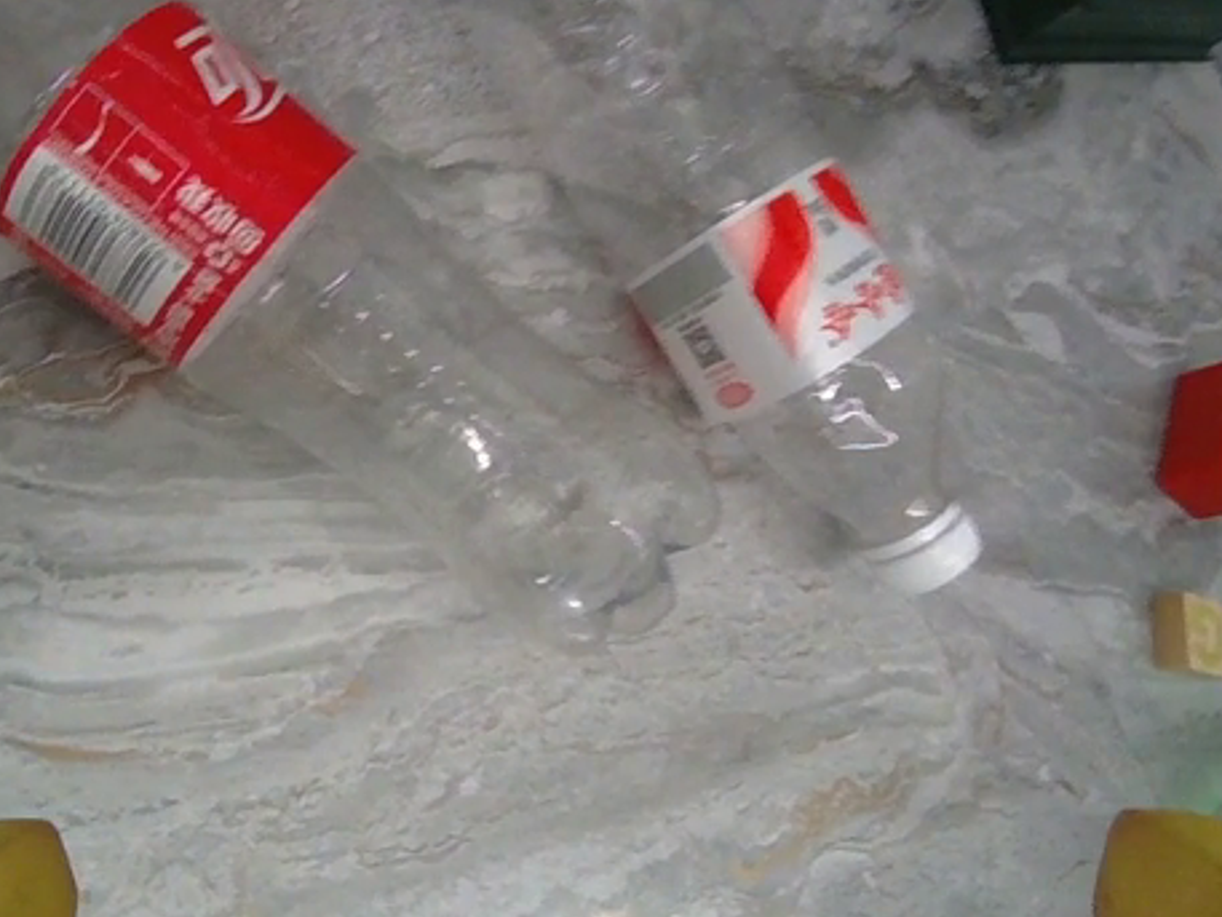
[request] Can the hand, opened 2 centimetres, get around the red-label bottle at (180, 169)?
[reply] no
[request] Say which is more distant from the camera: the table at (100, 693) or the white-capped bottle at (779, 292). Use a full sentence.
[reply] Comparing the white-capped bottle at (779, 292) and the table, the more distant object is the white-capped bottle.
